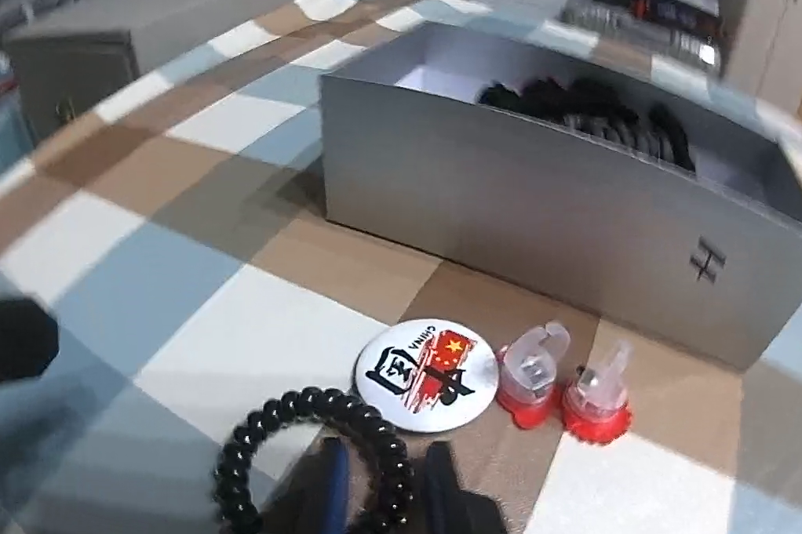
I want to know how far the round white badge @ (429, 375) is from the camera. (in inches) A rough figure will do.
5 in

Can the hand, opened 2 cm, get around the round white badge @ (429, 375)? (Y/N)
N

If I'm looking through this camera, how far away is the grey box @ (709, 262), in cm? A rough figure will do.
13 cm

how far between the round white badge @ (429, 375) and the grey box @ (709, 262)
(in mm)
96 mm

